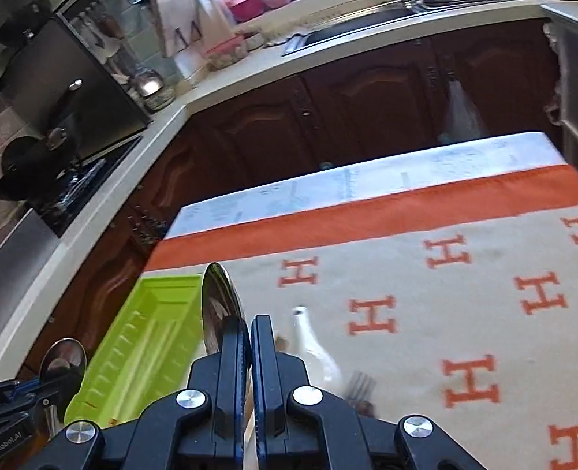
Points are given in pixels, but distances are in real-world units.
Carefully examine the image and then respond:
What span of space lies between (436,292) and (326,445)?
310 mm

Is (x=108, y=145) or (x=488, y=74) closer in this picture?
(x=488, y=74)

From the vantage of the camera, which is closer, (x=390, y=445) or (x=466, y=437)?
(x=390, y=445)

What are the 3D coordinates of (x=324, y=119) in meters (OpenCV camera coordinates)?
(0.106, -0.324, 0.965)

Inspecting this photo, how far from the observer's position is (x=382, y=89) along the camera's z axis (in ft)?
2.90

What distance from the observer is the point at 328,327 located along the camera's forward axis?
1.181 feet

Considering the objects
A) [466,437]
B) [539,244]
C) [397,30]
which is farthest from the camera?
[397,30]

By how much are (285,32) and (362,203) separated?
1105 mm

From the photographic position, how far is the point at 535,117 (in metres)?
0.83

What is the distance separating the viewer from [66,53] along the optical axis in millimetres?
741

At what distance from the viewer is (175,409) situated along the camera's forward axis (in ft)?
0.24

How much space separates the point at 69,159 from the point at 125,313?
56.6 cm

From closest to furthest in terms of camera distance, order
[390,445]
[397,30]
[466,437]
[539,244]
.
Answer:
[390,445], [466,437], [539,244], [397,30]

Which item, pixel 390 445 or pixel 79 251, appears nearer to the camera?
pixel 390 445

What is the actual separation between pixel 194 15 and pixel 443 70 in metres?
0.90

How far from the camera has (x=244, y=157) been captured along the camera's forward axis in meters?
1.09

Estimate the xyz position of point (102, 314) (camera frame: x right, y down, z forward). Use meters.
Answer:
(-0.356, 0.154, 0.602)

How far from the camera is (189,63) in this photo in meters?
1.14

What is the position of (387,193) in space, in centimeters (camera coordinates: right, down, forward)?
(14.0, -5.8, 48.8)

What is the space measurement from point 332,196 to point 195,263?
232 millimetres

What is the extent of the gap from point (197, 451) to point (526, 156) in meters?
0.54

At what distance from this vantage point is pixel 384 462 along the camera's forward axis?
0.07m

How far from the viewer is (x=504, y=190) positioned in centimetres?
39.4
